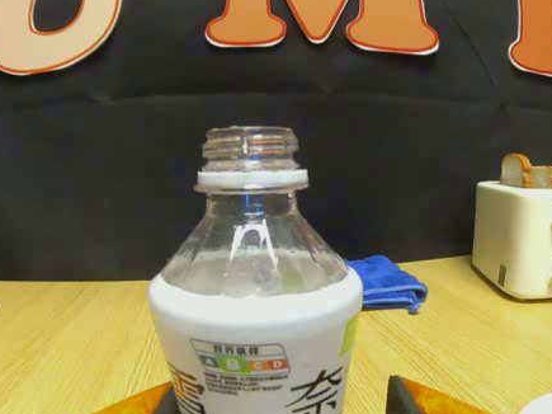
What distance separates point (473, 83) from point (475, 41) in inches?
3.60

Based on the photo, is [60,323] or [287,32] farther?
[287,32]

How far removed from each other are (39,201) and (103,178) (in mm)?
119

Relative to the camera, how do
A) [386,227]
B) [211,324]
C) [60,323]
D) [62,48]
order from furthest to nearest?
[386,227] → [62,48] → [60,323] → [211,324]

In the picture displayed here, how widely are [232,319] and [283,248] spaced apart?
0.087 feet

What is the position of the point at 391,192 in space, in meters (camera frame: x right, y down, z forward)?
(0.189, -0.028, 0.644)

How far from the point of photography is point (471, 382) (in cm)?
28.0

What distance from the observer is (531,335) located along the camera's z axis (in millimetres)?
349

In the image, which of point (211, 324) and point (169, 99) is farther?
point (169, 99)

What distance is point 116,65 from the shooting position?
1.810ft

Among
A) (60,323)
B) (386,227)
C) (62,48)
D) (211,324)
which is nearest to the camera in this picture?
(211,324)

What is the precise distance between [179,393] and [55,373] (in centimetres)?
29.7

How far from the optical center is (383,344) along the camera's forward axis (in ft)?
1.246

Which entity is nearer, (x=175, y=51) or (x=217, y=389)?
(x=217, y=389)

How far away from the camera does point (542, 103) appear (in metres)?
0.631

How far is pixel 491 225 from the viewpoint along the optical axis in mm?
560

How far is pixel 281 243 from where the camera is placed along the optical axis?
0.110 m

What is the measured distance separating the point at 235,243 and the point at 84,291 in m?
0.559

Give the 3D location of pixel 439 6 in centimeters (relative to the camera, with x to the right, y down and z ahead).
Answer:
(28.2, -39.9, 58.8)

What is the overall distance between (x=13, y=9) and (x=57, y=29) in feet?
0.371

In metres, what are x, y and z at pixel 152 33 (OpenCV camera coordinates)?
(-0.190, -0.302, 0.551)

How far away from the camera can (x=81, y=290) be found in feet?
1.889

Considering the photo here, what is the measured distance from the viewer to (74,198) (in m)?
0.584
